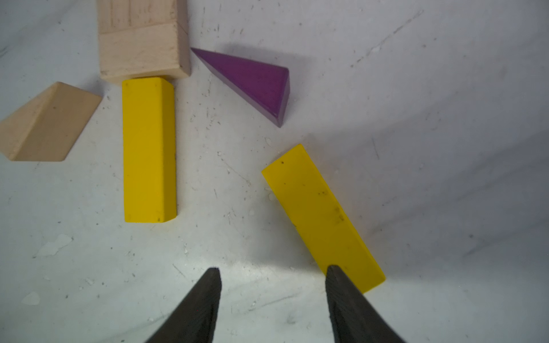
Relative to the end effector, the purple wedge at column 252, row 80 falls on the left.
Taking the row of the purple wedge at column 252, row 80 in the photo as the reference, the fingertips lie below it.
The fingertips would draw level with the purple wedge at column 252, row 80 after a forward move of 0.056 m.
